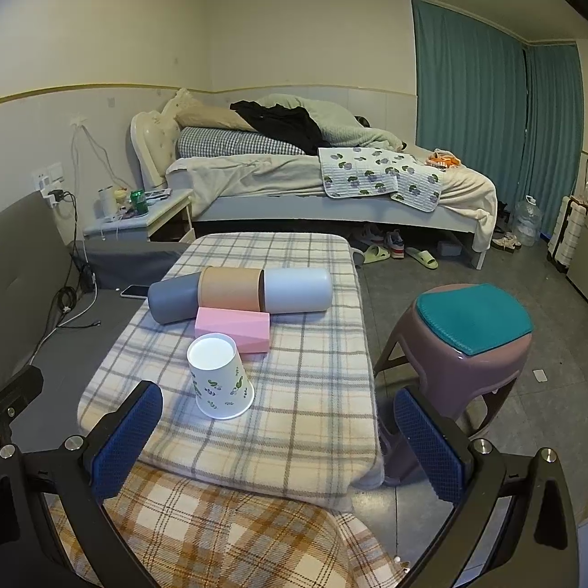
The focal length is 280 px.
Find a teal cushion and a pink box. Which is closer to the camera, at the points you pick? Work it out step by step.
Teal cushion: pixel (476, 319), depth ≈ 47.4 cm
Pink box: pixel (248, 327), depth ≈ 35.3 cm
Depths: 35.3 < 47.4
Closer: pink box
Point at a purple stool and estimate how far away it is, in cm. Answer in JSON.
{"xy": [454, 376], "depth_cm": 42.4}
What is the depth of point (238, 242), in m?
0.675
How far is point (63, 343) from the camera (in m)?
0.672
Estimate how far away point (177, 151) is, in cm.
151.6
